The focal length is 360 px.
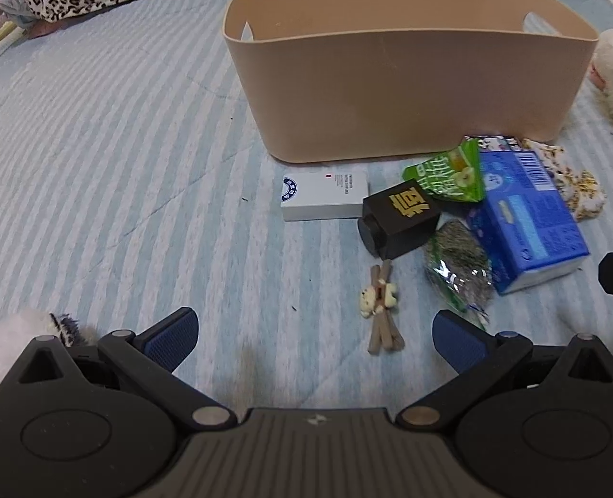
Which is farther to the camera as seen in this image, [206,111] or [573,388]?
[206,111]

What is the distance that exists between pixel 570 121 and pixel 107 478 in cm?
41.3

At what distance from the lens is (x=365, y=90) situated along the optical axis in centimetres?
21.0

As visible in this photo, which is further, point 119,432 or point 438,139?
point 438,139

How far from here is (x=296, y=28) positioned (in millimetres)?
339

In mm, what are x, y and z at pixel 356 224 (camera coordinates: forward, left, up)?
(242, -34, 17)

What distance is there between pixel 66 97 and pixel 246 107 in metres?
0.292

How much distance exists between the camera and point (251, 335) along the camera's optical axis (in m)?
0.209

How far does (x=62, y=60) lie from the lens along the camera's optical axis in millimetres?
467

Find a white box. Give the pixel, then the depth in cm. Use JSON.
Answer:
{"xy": [324, 196], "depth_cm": 23.8}

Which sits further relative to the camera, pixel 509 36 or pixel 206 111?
pixel 206 111

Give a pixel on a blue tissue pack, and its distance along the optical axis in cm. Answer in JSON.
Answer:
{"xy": [527, 220], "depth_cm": 18.8}

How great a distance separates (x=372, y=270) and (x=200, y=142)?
192 millimetres

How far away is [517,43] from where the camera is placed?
0.170 m

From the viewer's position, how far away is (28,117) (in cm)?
37.8

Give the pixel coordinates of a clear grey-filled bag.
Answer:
(460, 273)

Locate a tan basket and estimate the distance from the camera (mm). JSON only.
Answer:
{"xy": [412, 95], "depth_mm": 213}

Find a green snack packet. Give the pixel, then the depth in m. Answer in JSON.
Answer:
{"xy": [448, 174], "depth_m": 0.226}

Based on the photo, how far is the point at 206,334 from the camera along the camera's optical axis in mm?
212

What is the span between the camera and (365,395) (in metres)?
0.187

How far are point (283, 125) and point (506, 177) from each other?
0.158 m

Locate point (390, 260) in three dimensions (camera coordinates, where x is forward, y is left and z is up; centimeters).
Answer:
(22.6, -5.4, -0.8)
